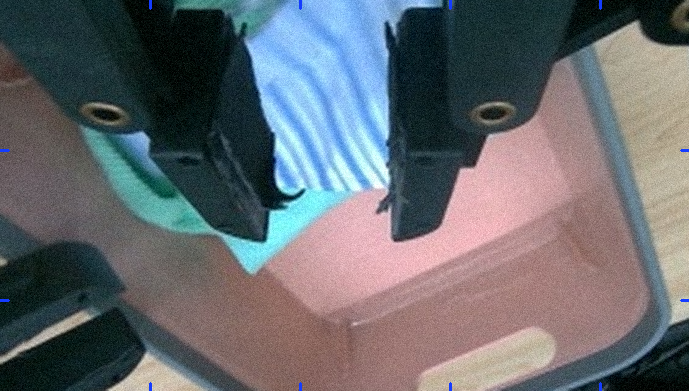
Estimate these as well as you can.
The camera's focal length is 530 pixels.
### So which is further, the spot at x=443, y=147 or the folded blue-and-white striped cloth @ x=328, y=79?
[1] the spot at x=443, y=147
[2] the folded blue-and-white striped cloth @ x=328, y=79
[2] the folded blue-and-white striped cloth @ x=328, y=79

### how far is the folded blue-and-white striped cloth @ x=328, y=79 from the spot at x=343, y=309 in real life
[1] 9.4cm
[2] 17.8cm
[2] 17.8cm

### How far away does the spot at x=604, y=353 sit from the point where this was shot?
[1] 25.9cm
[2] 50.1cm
[1] 25.9cm

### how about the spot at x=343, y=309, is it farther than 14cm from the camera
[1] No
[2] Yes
[2] Yes

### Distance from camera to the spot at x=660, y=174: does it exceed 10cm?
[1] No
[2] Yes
[2] Yes

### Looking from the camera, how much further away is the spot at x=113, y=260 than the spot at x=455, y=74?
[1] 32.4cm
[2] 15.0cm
[2] 15.0cm

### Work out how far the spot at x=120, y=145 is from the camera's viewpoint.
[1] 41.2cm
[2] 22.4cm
[2] 22.4cm

